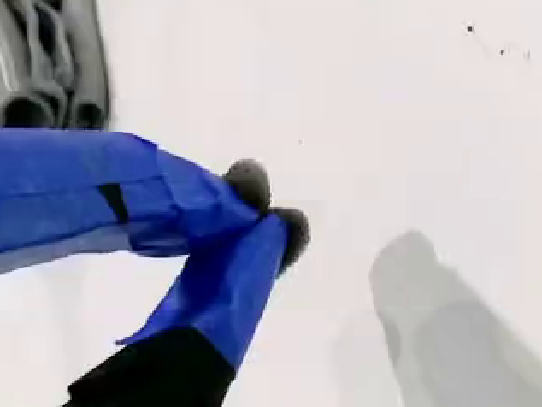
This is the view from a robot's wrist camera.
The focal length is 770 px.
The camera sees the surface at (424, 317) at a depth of 14 cm.
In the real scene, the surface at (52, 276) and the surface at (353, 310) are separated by 26 cm, point to point.
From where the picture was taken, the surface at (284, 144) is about 20 cm away.
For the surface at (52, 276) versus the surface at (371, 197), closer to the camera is the surface at (371, 197).
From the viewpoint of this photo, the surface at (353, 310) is 16 cm away.
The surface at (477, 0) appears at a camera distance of 14 cm.
